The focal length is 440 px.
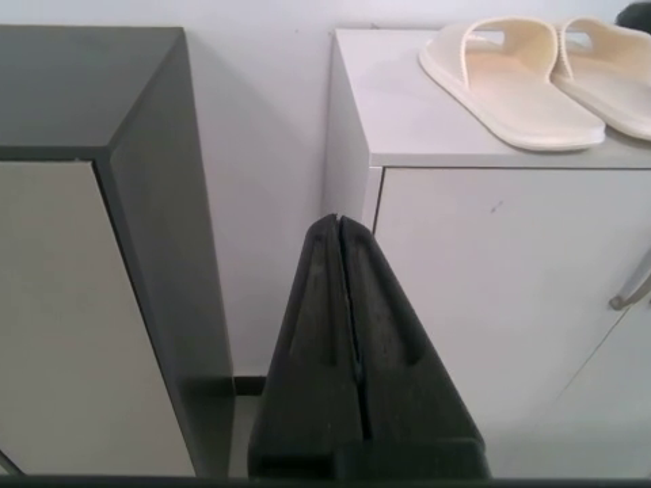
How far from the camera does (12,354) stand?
44.6cm

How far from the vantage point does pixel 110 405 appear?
1.706ft

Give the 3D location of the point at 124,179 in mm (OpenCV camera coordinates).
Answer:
(-166, -53, 355)

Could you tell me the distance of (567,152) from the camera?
1.182ft

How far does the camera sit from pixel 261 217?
710mm

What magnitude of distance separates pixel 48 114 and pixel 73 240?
0.345 ft

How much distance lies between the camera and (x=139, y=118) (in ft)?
1.27

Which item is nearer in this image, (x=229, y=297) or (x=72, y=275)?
(x=72, y=275)

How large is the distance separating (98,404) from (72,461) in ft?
0.54

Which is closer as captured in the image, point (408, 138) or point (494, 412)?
point (408, 138)

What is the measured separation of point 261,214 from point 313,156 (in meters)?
0.13

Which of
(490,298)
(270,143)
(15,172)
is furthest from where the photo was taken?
(270,143)

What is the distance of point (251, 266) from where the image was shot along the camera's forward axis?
773mm

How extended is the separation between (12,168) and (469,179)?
35.5 cm

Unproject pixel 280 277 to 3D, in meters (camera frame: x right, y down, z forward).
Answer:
(-0.083, 0.060, 0.794)

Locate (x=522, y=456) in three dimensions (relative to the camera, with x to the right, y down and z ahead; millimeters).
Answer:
(302, 326, 685)

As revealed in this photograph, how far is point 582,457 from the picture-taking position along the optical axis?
716mm

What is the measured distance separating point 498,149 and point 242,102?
0.36 m

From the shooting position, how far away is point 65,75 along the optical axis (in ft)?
1.32

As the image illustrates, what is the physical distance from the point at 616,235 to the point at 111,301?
0.47 m

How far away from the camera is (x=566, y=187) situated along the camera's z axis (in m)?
0.37

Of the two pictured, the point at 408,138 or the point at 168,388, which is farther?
the point at 168,388

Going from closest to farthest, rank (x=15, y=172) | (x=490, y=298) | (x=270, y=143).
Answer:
(x=15, y=172) < (x=490, y=298) < (x=270, y=143)
